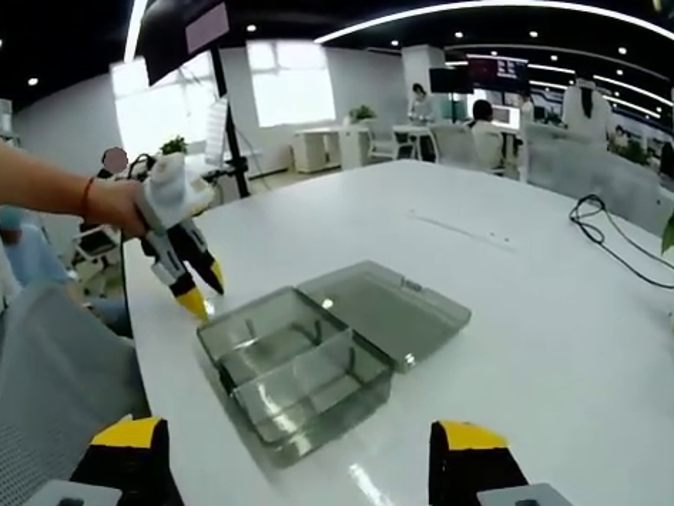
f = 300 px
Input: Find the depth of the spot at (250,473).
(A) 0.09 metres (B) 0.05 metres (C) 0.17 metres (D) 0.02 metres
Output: (C)
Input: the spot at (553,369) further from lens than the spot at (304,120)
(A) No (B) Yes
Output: (A)
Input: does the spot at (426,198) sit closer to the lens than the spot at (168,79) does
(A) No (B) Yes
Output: (B)
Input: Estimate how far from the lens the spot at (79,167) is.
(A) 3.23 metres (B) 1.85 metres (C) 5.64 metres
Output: (A)
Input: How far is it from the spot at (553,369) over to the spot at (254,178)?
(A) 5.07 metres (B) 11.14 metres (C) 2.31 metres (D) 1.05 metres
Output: (A)
